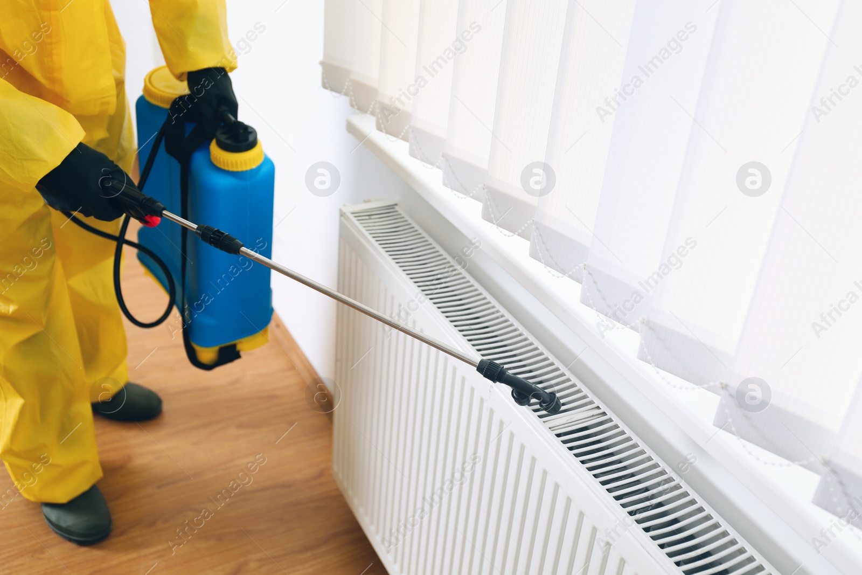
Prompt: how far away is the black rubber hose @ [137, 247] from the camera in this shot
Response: 184.4cm.

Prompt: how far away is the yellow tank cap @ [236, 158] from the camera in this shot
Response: 168.5cm.

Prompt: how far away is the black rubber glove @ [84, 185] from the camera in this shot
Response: 159.5cm.

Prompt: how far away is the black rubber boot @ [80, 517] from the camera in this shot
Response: 201.9cm.

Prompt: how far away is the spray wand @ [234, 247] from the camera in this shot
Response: 147.8cm.

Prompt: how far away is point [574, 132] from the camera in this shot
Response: 136.3cm.

